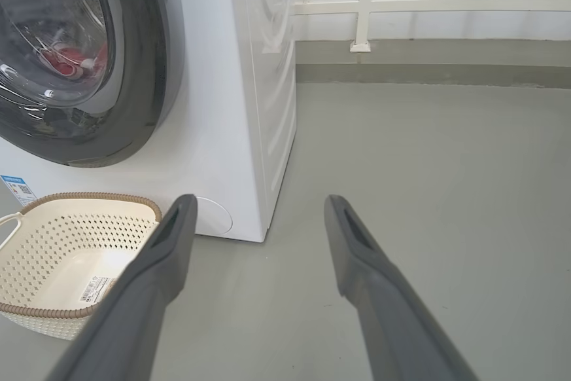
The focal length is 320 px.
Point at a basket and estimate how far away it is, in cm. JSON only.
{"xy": [42, 281], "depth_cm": 58.4}
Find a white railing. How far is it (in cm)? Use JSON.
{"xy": [316, 7], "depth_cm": 104.8}
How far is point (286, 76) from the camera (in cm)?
67.3
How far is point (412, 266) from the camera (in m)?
0.521
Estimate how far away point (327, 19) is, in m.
1.123
